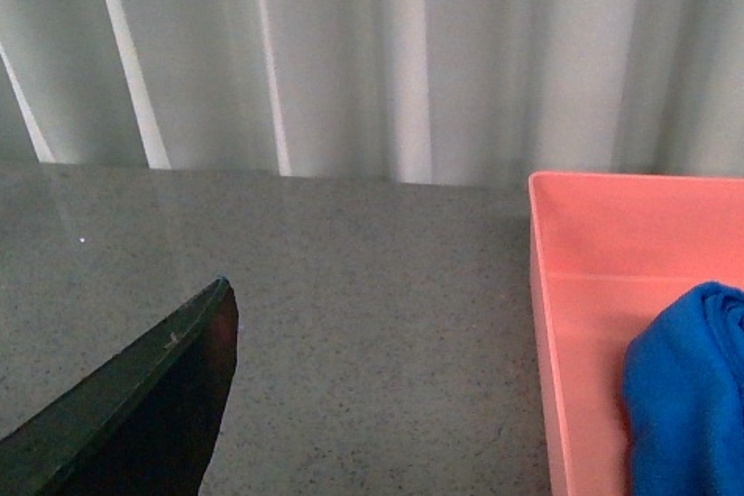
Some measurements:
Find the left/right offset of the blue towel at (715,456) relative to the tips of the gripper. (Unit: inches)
Right 5.4 inches.
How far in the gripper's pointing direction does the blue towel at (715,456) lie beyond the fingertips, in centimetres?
12.7 centimetres.
